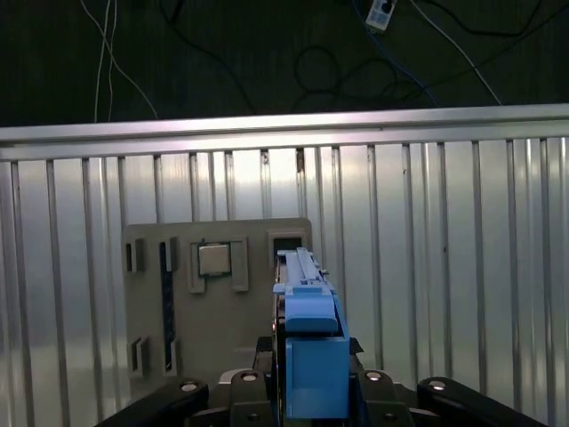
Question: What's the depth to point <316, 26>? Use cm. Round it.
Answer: 122 cm

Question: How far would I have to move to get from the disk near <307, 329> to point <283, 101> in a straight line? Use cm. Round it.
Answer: 120 cm

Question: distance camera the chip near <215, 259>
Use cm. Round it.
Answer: 38 cm

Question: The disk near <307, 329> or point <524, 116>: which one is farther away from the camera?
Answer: point <524, 116>

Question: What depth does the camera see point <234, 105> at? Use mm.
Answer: 1230 mm

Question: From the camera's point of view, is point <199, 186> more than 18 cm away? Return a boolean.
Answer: true

